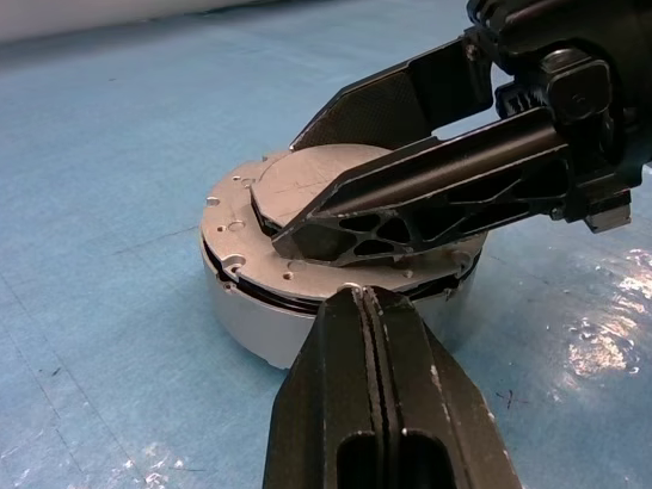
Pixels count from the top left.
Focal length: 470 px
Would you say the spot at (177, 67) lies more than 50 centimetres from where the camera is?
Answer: No.
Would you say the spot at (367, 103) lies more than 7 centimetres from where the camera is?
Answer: Yes.
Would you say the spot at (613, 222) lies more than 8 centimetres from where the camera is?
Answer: Yes.
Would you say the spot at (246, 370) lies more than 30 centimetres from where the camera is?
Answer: No.
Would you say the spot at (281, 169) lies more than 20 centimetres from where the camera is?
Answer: No.
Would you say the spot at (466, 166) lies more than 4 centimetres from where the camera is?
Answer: Yes.
